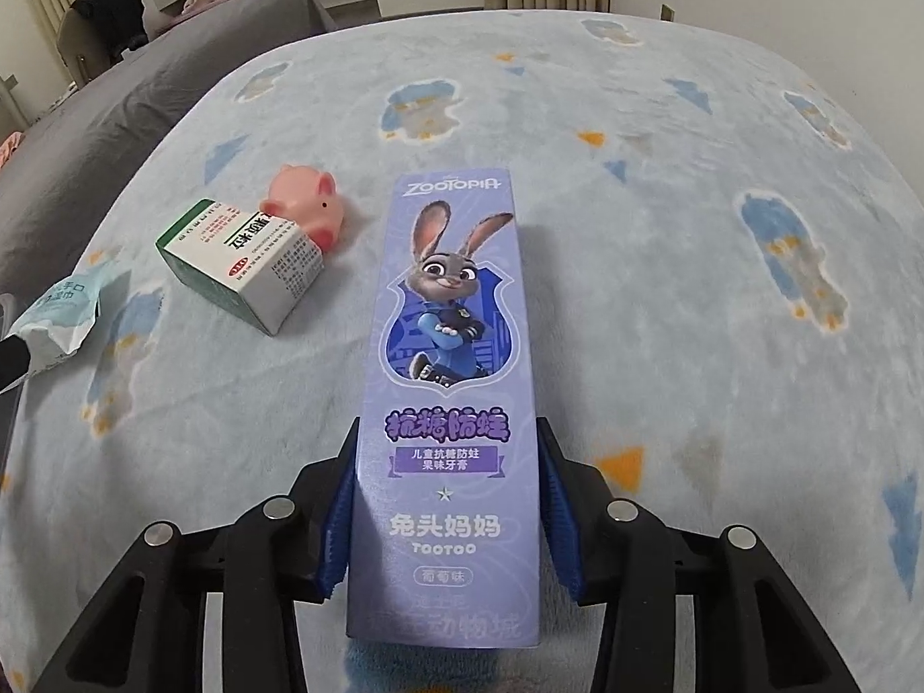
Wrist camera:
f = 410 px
Should the purple Zootopia toothpaste box at <445, 534> go down or up in the frame in order to reach the pink pig toy?
Answer: up
From this view, does the purple Zootopia toothpaste box at <445, 534> appear wider than 0.02m?
Answer: yes
To bring the pink pig toy to the purple Zootopia toothpaste box at <445, 534>, is the motion to the right or to the left in the image?
Answer: right
